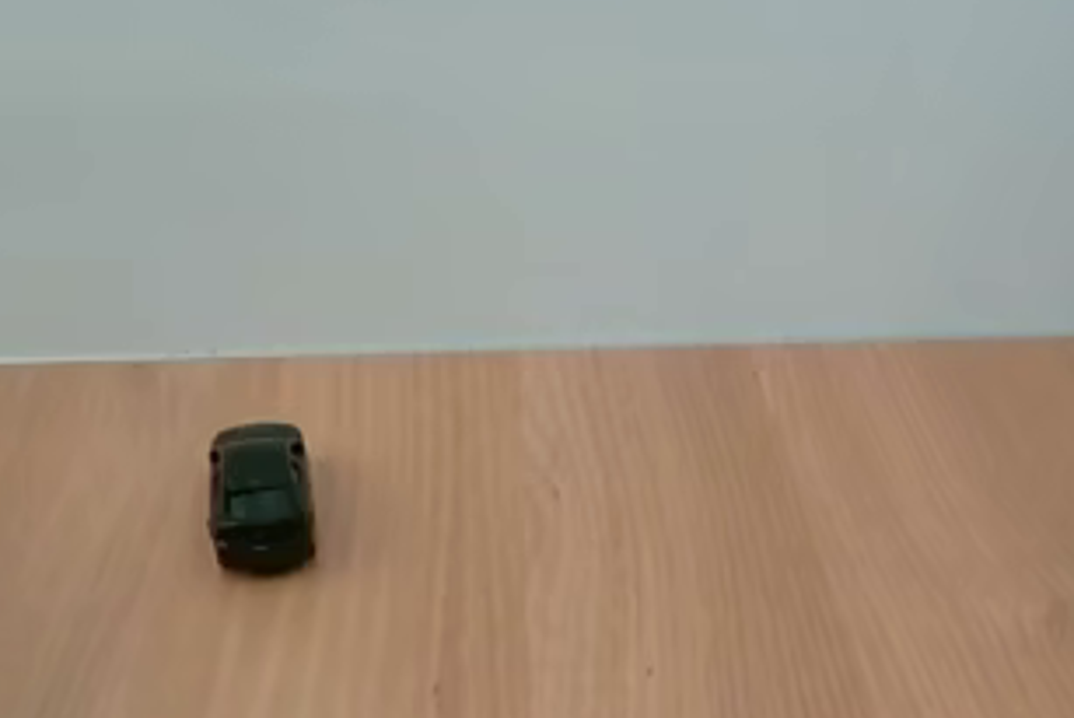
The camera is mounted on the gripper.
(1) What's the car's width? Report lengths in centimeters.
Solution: roughly 2.7 cm
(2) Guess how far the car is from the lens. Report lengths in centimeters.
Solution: roughly 38.5 cm
